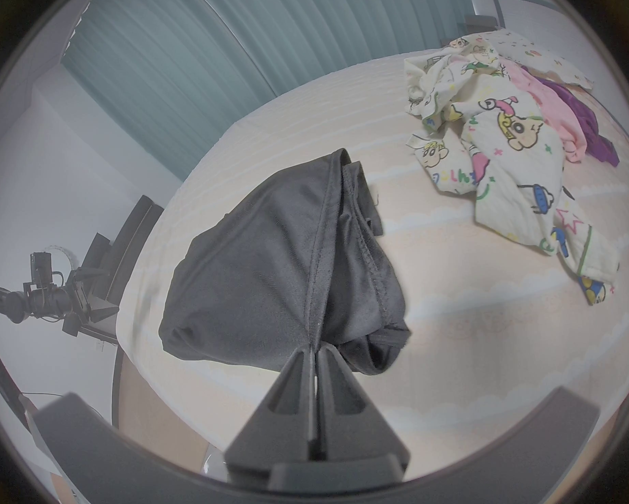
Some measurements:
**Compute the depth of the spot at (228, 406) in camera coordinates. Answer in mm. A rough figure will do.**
128

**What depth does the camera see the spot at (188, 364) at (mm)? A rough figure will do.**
173

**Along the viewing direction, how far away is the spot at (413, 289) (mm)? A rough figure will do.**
122

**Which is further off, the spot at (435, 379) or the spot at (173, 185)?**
spot at (173, 185)

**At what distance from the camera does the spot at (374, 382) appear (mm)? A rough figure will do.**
100

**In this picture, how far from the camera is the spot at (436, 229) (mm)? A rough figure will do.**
135

